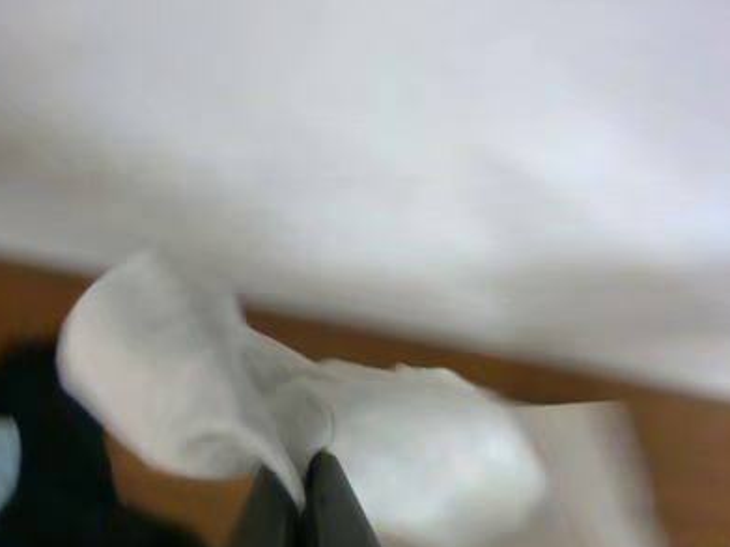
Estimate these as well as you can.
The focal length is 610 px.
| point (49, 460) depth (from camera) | 39.1 cm |
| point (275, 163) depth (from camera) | 34.3 cm |
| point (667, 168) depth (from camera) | 32.0 cm |
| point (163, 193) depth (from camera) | 37.9 cm |
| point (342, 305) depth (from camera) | 49.6 cm |
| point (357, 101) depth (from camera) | 29.7 cm |
